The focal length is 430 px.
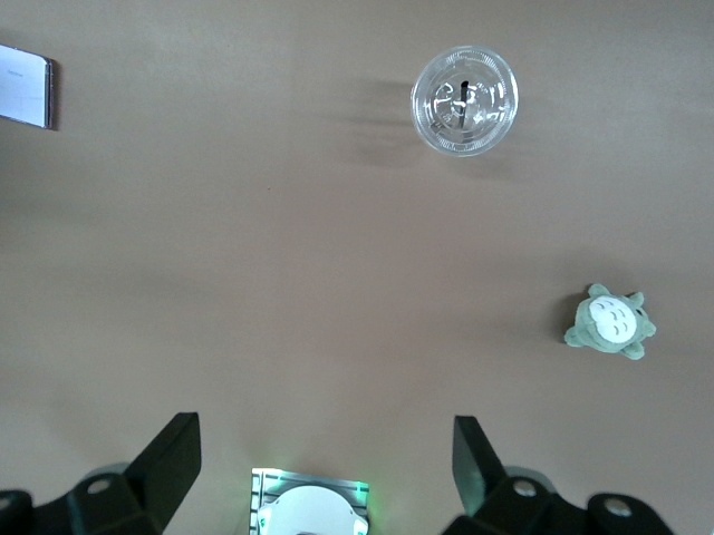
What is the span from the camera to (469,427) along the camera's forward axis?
0.135 m

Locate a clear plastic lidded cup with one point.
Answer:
(463,99)

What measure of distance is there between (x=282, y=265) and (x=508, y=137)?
34.4 centimetres

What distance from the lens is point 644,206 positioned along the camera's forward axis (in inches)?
22.06

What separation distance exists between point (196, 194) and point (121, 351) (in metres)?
0.285

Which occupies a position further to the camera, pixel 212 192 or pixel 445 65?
pixel 212 192

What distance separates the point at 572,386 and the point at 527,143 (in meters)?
0.366

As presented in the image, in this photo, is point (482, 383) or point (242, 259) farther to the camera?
point (482, 383)

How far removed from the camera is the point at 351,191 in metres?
0.573

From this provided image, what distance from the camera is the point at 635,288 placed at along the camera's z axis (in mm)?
593

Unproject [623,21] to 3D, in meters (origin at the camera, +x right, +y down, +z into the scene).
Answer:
(0.307, -0.289, 0.499)

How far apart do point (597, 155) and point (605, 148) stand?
12 millimetres

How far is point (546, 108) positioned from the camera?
531 millimetres

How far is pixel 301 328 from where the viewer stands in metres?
0.637

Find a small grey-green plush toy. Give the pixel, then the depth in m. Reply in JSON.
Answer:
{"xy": [609, 322], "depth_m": 0.544}

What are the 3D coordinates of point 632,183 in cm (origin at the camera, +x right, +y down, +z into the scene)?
(35.1, -11.1, 55.2)

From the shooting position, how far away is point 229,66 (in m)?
0.535

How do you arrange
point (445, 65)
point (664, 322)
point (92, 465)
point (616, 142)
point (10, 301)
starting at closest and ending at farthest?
point (445, 65)
point (616, 142)
point (664, 322)
point (10, 301)
point (92, 465)

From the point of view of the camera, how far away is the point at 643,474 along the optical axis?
2.243 ft
